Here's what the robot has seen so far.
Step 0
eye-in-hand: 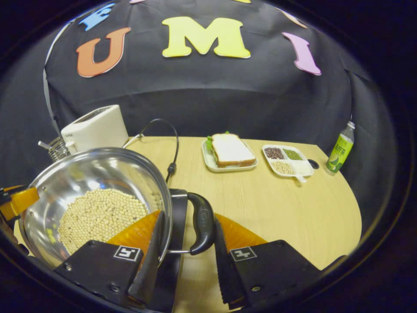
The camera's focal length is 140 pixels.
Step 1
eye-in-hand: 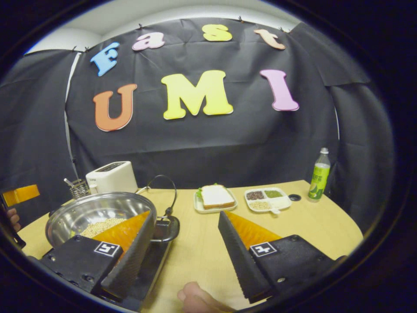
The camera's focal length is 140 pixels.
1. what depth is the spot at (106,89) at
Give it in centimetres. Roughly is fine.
55 centimetres
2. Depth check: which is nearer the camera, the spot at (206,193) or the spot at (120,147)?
the spot at (206,193)
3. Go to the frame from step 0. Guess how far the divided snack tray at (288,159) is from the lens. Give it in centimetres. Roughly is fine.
40 centimetres
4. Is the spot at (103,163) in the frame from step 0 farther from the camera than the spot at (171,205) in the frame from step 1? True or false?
false
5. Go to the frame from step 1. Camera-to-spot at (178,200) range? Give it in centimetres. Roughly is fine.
50 centimetres
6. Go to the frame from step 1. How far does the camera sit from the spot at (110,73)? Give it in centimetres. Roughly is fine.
54 centimetres
